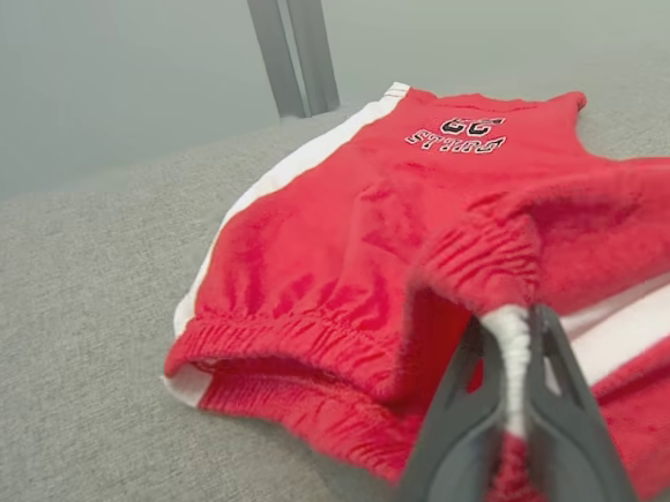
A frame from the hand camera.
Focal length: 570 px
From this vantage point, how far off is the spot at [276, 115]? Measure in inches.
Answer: 30.0
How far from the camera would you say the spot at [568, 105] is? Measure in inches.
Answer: 14.0
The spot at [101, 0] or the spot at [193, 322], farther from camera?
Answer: spot at [101, 0]
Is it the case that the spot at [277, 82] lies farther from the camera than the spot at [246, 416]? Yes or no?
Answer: Yes.
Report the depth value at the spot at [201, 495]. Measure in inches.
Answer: 8.0
